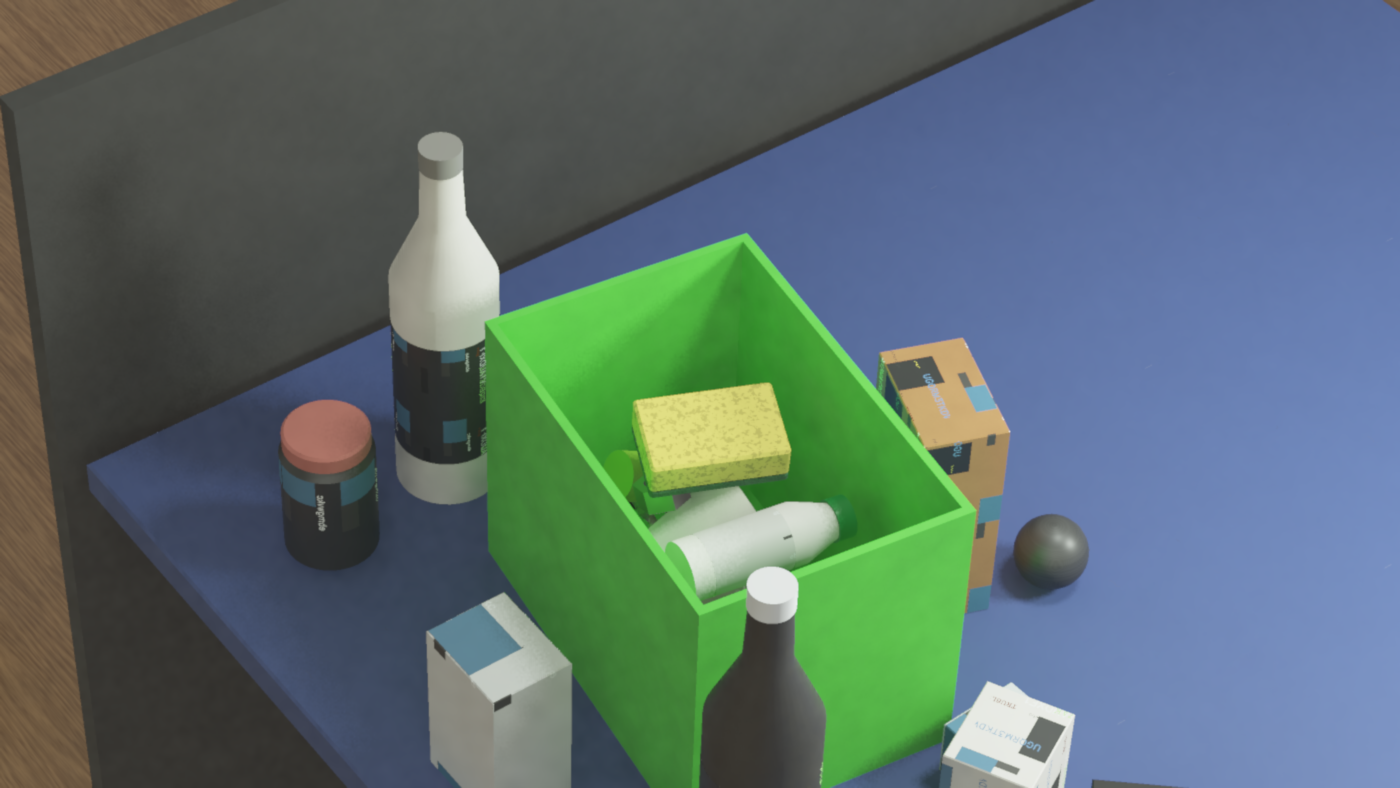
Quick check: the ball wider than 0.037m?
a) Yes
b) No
a
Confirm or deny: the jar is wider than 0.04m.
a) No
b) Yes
b
